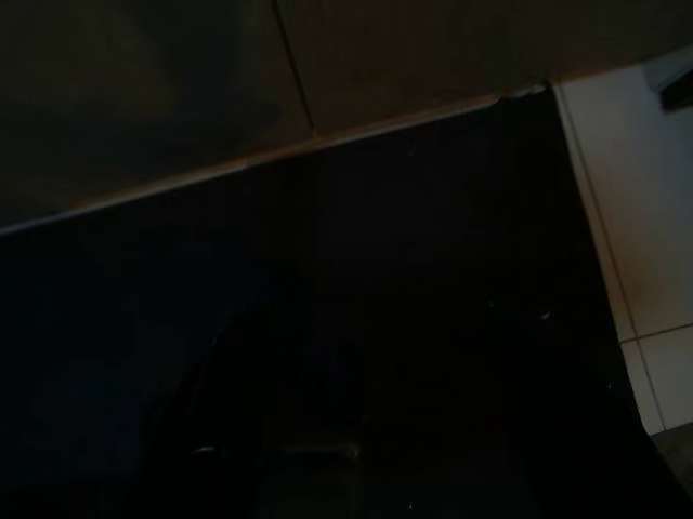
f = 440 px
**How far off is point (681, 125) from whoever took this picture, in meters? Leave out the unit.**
0.675

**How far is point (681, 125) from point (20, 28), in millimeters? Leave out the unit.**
836

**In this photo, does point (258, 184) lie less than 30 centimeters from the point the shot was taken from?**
no

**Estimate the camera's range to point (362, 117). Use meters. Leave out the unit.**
0.591

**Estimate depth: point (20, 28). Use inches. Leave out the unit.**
11.2

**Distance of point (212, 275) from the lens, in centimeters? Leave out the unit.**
69.2

